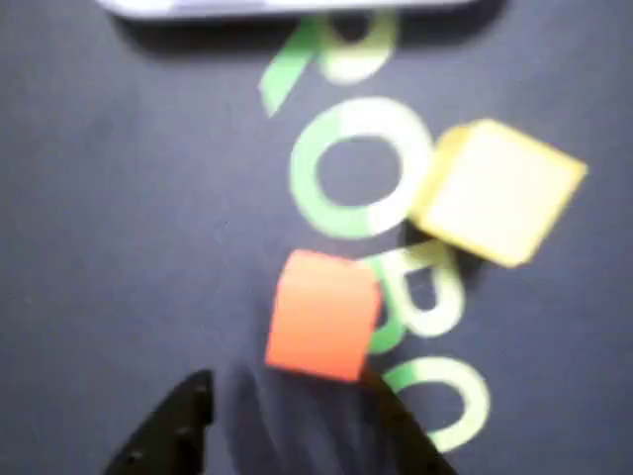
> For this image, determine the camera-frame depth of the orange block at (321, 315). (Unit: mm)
83 mm
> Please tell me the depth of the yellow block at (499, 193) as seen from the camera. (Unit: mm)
73 mm
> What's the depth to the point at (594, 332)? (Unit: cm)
10.4 cm
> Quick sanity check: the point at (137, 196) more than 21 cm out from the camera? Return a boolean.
false
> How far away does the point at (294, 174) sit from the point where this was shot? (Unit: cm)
10.1 cm
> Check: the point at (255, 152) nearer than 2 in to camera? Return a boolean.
false
